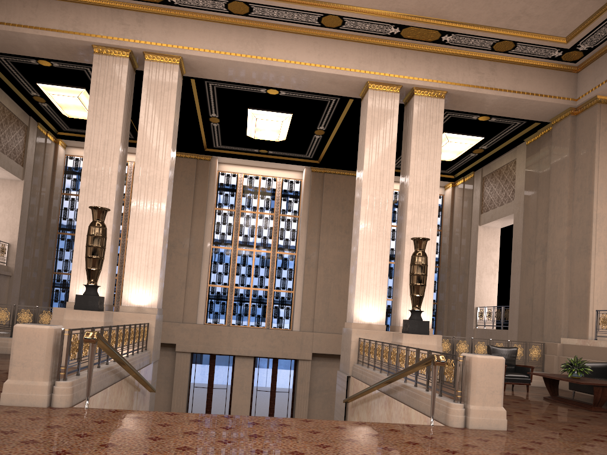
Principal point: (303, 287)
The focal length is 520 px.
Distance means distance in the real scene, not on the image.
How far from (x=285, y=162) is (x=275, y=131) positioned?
3.02 m

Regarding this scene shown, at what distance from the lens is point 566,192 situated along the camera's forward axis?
1188 centimetres

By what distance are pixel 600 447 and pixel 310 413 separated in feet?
43.2

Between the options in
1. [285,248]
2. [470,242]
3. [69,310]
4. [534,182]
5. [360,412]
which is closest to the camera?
[69,310]

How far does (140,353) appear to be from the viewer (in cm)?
927

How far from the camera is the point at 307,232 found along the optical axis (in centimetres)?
1790

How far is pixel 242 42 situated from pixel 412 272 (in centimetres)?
596

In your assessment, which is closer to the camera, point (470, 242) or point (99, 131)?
point (99, 131)

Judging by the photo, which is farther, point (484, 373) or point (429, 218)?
point (429, 218)

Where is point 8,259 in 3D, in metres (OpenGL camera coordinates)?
(-8.34, 0.80, -14.77)

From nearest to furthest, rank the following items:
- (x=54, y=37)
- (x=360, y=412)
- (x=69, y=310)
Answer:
1. (x=69, y=310)
2. (x=360, y=412)
3. (x=54, y=37)

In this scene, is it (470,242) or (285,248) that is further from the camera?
(285,248)

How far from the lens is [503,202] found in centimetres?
1525

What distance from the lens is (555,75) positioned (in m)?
11.8

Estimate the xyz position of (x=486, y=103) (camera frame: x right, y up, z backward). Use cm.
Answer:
(423, 424, -1205)

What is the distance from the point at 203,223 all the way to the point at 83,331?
39.1ft

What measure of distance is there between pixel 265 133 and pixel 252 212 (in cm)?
387

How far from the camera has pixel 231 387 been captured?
57.4 feet

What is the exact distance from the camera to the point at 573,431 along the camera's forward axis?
6094 mm

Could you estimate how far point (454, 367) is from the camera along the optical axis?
19.8 feet

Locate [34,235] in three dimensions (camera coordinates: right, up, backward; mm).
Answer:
(-8227, 1590, -15984)

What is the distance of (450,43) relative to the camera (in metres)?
11.2

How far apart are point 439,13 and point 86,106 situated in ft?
30.3
